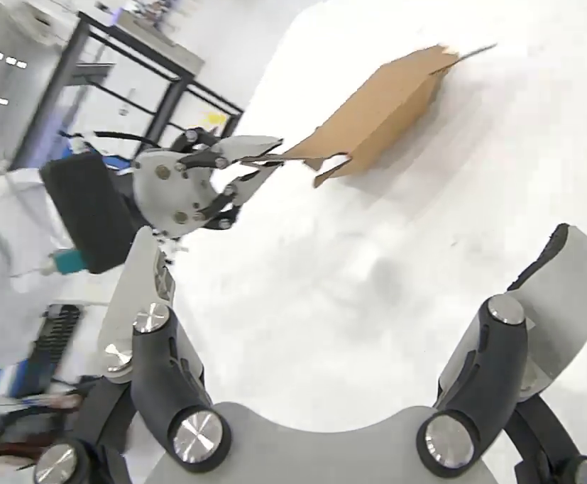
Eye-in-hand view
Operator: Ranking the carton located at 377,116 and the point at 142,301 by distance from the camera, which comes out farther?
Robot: I think the carton located at 377,116.
